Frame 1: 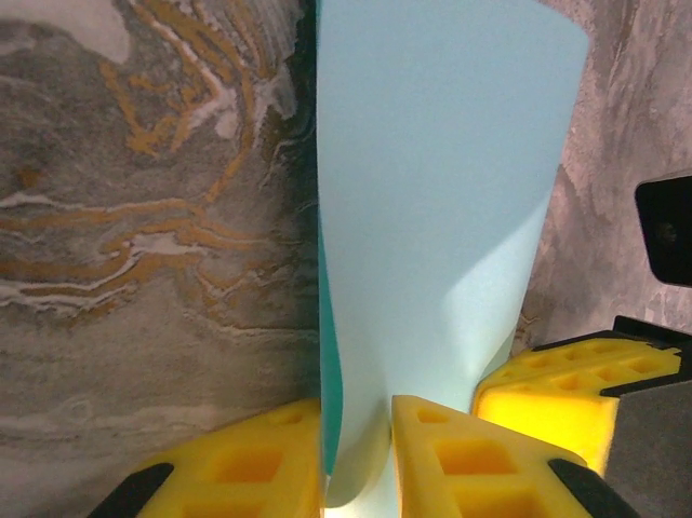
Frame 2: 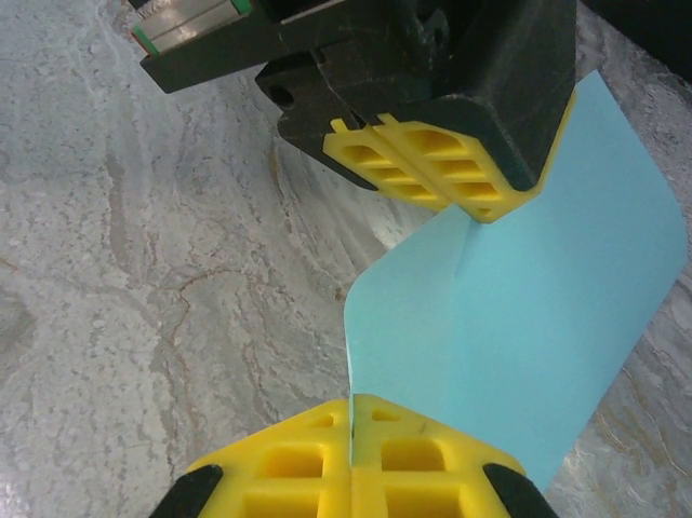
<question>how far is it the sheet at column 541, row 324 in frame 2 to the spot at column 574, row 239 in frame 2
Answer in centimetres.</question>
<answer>4.0</answer>
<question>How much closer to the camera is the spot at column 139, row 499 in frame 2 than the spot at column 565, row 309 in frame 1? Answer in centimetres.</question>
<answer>7.5</answer>
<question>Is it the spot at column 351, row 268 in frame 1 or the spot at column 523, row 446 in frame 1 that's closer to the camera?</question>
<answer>spot at column 523, row 446 in frame 1</answer>
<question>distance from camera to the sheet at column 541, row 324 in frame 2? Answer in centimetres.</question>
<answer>14.8</answer>
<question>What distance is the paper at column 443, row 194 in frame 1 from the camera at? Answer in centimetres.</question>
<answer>10.7</answer>
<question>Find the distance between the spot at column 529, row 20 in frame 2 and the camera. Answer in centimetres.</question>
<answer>7.5</answer>
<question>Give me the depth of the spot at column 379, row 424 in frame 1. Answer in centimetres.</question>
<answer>11.1</answer>
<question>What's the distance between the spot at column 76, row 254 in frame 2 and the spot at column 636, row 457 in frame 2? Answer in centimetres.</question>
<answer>20.4</answer>
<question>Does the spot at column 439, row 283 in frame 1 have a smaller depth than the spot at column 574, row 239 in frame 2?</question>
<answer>Yes.</answer>
